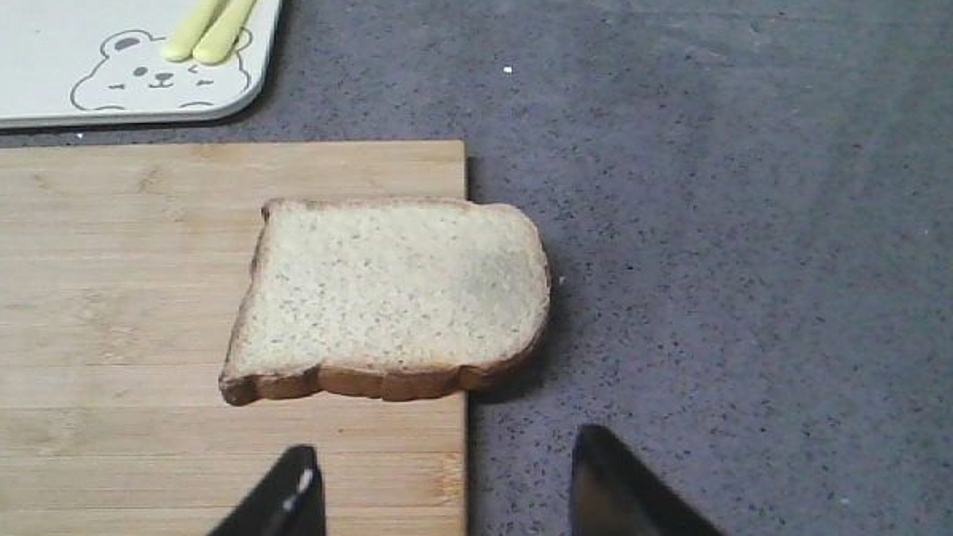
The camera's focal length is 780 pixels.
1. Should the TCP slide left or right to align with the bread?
left
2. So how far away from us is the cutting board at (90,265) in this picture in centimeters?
39.1 centimetres
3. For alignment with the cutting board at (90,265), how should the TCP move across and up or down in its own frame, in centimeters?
left: 17.8 centimetres, then down: 6.0 centimetres
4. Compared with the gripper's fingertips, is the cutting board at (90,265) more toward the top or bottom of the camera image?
top
